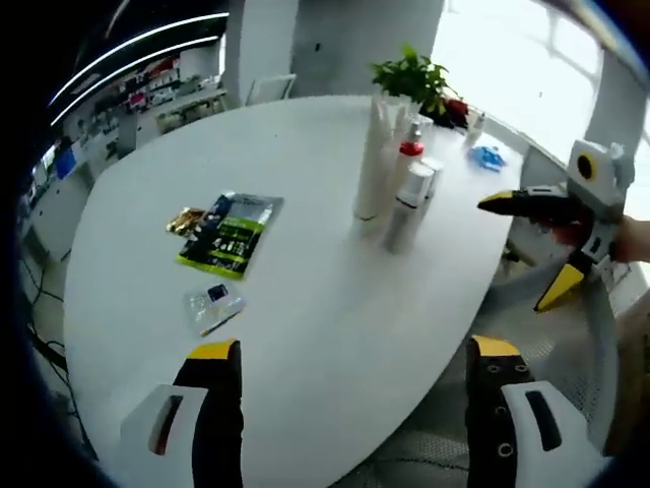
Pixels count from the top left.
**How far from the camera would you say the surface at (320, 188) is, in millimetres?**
365 millimetres from the camera.

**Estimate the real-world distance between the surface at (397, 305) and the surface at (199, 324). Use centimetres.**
Somewhere around 22.6 centimetres.

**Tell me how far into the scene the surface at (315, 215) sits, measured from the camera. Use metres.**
0.319 metres or so.

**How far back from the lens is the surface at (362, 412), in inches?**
6.2 inches, roughly.

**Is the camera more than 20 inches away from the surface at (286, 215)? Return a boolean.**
False

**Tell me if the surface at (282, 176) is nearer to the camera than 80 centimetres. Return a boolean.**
True

